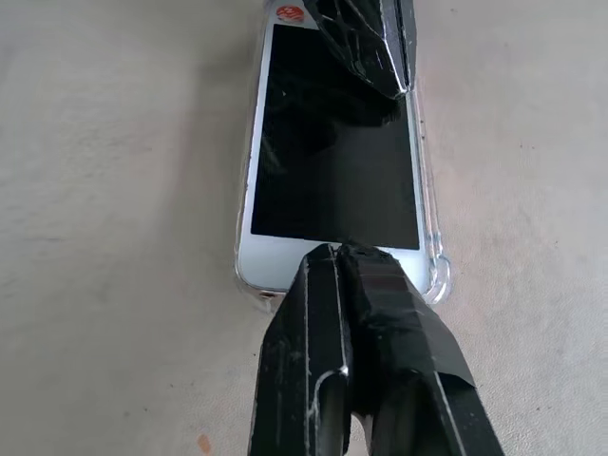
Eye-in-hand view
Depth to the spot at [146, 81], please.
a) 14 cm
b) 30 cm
a
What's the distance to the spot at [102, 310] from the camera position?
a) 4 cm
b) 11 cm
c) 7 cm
b
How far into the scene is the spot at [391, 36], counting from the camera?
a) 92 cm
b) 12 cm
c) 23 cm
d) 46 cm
b
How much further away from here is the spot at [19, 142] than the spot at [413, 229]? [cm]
2 cm
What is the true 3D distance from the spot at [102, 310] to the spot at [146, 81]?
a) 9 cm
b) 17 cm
a
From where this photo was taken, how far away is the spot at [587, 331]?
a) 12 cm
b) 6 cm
a
